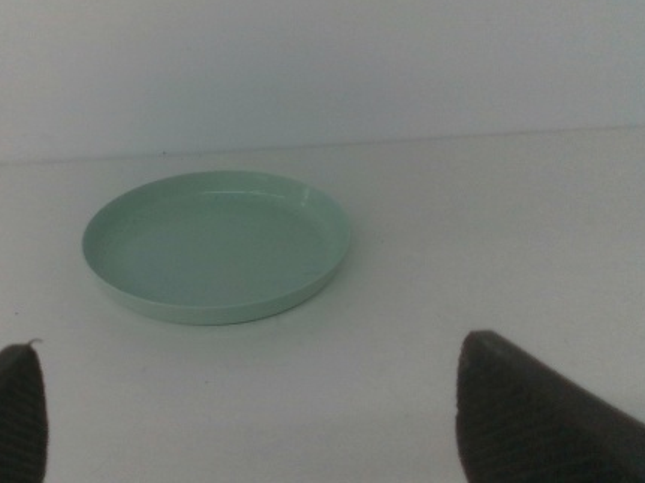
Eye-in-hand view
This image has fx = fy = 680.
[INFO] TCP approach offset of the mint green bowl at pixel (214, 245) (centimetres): 34.2
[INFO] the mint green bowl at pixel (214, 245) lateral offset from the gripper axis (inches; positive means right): -0.5
